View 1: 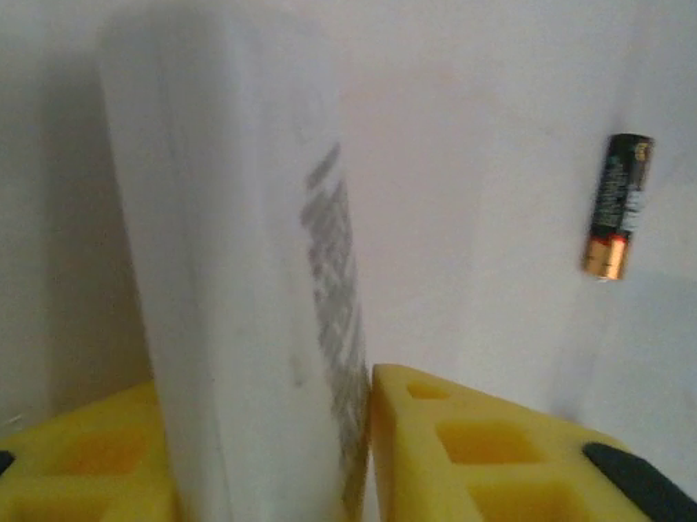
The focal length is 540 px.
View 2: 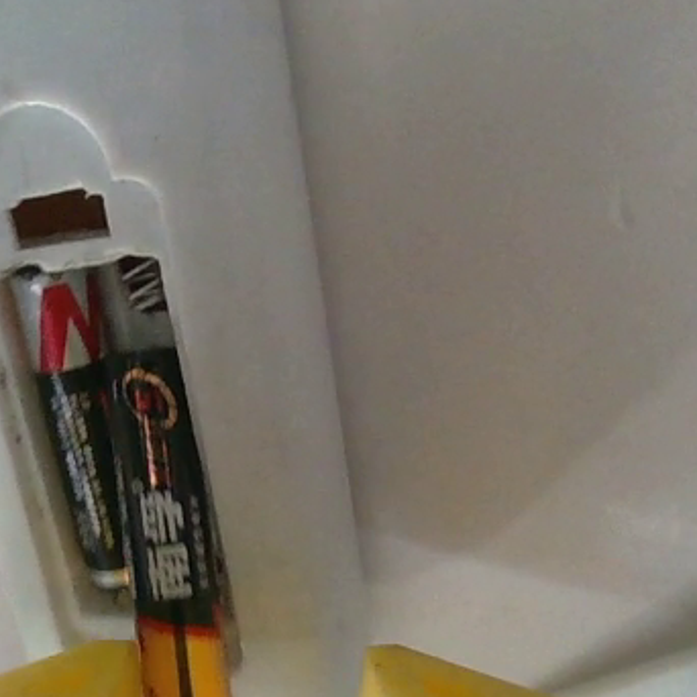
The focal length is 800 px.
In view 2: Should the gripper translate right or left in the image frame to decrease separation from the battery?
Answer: left
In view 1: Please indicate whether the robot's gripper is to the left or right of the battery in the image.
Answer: left
